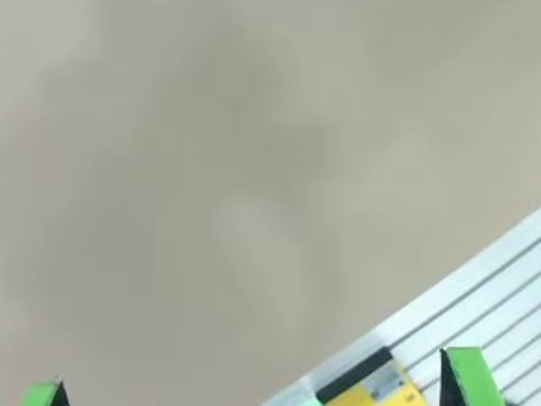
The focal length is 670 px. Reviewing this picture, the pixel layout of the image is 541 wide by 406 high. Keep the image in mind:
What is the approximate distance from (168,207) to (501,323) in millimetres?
357

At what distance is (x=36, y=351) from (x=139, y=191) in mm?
109

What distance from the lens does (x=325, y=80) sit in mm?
324

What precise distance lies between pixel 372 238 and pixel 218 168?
92mm

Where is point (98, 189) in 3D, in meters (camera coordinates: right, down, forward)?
(-0.084, -0.007, 0.321)

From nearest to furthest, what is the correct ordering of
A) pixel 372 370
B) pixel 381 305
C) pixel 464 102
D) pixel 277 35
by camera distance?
pixel 277 35, pixel 464 102, pixel 381 305, pixel 372 370

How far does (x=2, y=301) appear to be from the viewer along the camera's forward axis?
0.330m

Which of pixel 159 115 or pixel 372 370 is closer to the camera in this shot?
pixel 159 115

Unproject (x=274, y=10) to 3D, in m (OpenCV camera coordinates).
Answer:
(0.002, -0.091, 0.308)

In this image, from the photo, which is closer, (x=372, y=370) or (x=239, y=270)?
(x=239, y=270)

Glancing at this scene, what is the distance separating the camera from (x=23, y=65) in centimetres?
29.4

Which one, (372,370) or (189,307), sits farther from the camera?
(372,370)

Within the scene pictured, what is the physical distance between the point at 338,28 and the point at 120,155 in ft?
0.402

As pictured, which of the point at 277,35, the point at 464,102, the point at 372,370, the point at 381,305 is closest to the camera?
the point at 277,35

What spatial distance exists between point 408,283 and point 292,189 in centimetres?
9.1

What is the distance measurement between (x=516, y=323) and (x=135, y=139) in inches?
15.78

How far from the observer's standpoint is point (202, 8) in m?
0.302

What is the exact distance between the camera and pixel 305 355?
374 millimetres

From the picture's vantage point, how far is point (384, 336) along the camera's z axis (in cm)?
53.6

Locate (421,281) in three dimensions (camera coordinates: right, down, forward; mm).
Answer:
(86, 45, 373)

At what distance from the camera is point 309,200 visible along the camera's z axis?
1.128 feet

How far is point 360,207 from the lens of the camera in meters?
0.350

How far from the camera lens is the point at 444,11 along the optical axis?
32.4cm
